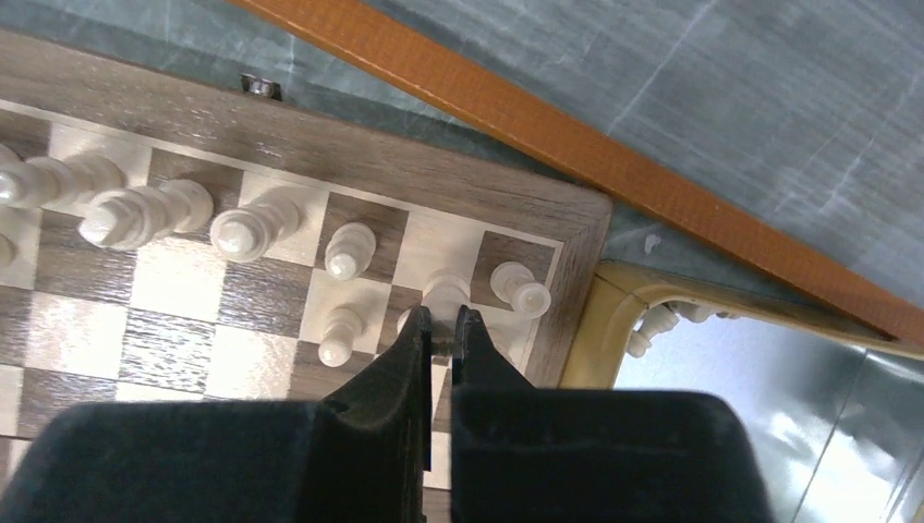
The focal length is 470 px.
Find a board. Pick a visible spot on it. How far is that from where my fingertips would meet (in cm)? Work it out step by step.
Where the fingertips would meet: at (452, 318), depth ≈ 14.9 cm
Board: at (165, 328), depth ≈ 17.7 cm
Forward = object depth - fingertip depth = 17.7 - 14.9 = 2.8 cm
Right of the fingertips ≈ -11.0 cm
Down from the fingertips ≈ 0.7 cm
Straight-line distance = √(forward² + right² + down²) = √(2.8² + (-11.0)² + 0.7²) = 11.4 cm
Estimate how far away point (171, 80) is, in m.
0.160
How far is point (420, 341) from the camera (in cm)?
11.1
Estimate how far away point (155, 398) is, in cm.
18.2
